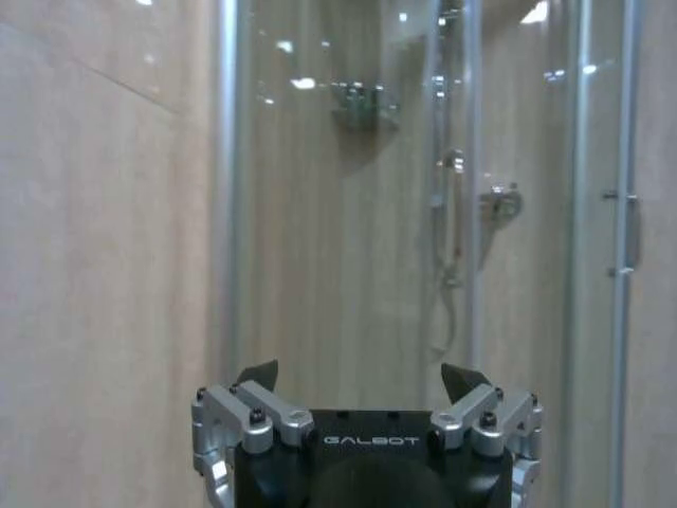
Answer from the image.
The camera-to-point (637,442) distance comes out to 1.127 meters.
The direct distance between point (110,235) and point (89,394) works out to 0.155 meters.
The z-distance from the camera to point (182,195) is 0.573 meters.
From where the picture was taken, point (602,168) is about 0.827 meters away.
